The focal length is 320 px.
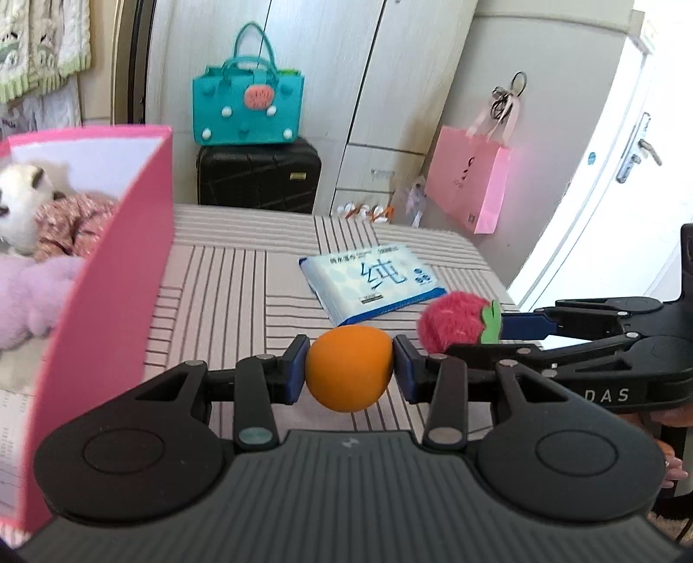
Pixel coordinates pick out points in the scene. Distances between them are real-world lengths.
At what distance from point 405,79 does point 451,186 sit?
42.0 centimetres

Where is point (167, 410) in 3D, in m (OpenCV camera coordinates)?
(-0.043, 0.034, 0.062)

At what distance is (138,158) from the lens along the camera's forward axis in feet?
0.74

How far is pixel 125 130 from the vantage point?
0.21 metres

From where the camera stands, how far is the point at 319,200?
1.22m

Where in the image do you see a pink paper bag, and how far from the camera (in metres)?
(472, 182), 0.857 metres

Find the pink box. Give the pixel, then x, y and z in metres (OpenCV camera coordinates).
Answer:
(130, 269), at (-0.127, 0.001, 0.158)

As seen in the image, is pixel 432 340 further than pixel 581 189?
No

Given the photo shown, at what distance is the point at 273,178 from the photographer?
853mm

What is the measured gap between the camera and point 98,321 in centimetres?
11.0

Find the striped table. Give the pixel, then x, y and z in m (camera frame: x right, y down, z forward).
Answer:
[225,277], at (-0.106, 0.009, 0.266)

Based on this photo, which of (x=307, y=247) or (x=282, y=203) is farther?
(x=282, y=203)

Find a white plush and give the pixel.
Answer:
(22, 204)

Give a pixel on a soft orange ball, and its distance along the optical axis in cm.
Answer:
(349, 369), 12.5 cm

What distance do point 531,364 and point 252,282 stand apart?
222mm

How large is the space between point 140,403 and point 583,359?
17.3cm

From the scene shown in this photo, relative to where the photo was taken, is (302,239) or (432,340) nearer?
(432,340)

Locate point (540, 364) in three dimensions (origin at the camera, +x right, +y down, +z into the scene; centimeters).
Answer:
(8.9, 4.5, 12.5)

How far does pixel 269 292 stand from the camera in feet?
0.88

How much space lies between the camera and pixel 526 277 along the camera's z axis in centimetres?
79.4

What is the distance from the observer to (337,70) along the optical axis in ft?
2.94

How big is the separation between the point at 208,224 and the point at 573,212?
804mm
